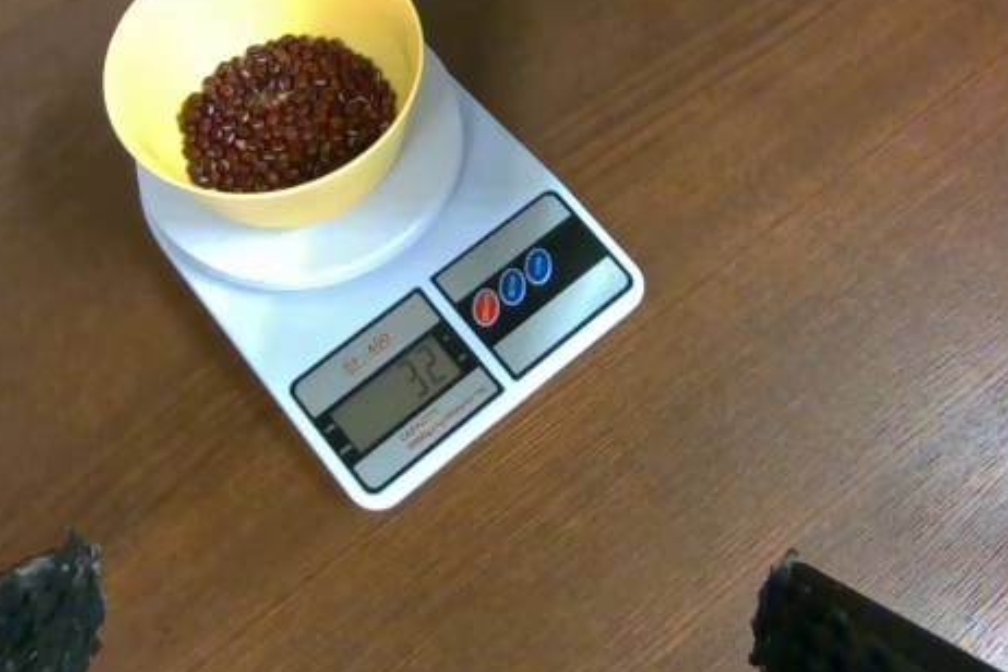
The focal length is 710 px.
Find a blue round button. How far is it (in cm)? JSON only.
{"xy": [537, 258], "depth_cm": 30.1}
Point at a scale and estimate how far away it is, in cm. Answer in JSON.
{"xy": [406, 310], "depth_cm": 29.4}
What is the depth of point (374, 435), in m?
0.281
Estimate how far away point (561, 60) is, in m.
0.359
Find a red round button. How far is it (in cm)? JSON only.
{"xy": [485, 302], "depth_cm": 29.6}
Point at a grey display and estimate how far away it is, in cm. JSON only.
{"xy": [417, 376], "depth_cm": 28.7}
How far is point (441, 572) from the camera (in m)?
0.280
